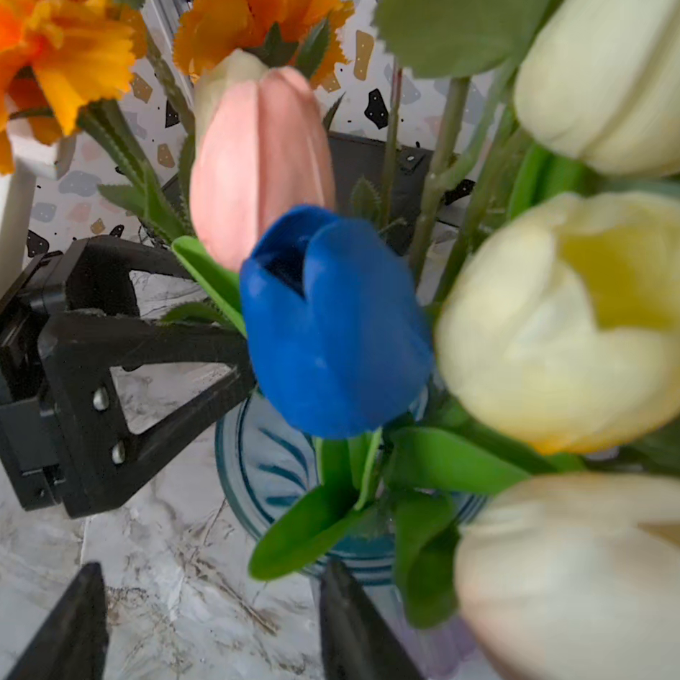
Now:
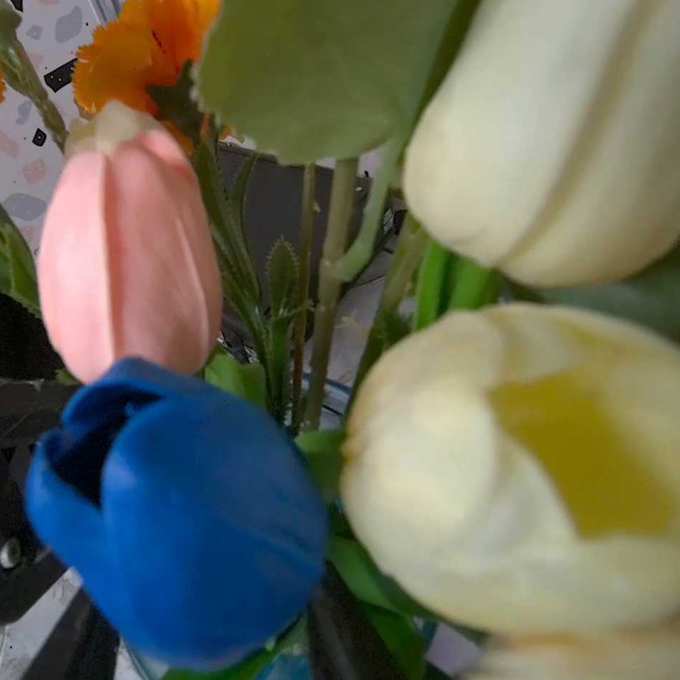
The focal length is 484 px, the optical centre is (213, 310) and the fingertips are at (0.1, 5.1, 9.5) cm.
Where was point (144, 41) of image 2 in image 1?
[241, 5]
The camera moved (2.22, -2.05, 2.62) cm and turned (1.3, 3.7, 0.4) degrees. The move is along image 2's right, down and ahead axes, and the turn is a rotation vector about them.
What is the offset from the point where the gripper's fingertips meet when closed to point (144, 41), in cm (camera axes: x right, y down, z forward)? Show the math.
In image 1: (241, 5)
Lens distortion: small
Corrected for the turn = (241, 5) rotated by (-1.3, -3.7, -0.4) degrees = (207, 20)
Shift in x = 207 - 144 = 63 px
Pixels from centre = 207 - 213 = -6 px
Depth = (focal length * move right - pixels from centre * move ahead) / shift = (484 * 2.22 - (-6) * 2.62) / 63 = (1074.48 - (-15.72)) / 63 = 1090.2 / 63 = 17.3 cm
Right of the camera: about -2.4 cm
Down from the camera: about -9.0 cm
From the fingertips = (right, down, depth) - fingertips = (-2.4, -9.0, 17.3) - (0.1, 5.1, 9.5) = (-2.5, -14.1, 7.8) cm
Would closing now pinch that exact spot? no
